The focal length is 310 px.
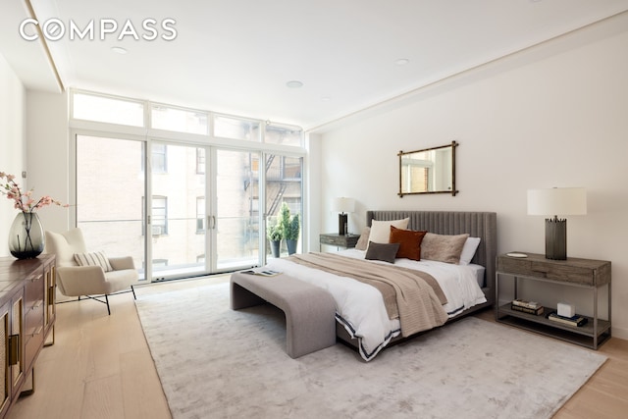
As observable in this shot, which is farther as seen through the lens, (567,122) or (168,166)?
(168,166)

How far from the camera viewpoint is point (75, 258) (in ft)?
12.4

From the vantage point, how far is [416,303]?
9.13 feet

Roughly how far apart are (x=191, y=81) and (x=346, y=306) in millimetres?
3638

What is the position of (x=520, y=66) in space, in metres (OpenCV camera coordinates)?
(2.36, -1.64, 3.53)

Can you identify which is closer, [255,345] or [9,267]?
[9,267]

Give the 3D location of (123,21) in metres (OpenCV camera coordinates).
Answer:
(-1.80, -1.78, 2.91)

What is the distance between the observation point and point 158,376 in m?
2.29

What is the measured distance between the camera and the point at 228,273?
5.75 metres

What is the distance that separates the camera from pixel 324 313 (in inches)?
106

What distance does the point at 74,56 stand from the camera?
140 inches

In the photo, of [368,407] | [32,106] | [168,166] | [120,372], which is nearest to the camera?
[368,407]

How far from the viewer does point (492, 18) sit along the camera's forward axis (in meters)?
2.83

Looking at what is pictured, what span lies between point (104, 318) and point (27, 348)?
74.8 inches

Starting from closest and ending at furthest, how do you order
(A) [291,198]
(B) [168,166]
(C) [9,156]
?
1. (C) [9,156]
2. (B) [168,166]
3. (A) [291,198]

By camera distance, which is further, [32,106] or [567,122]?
[32,106]

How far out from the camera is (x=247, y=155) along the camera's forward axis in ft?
19.9

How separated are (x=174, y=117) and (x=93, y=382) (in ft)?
14.0

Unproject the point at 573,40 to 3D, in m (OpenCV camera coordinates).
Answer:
(2.52, -1.64, 3.00)

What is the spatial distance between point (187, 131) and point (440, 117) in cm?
412

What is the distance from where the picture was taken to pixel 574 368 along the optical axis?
2.36 metres

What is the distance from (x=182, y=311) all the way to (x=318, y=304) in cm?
196

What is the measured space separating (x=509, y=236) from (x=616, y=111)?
5.08 feet
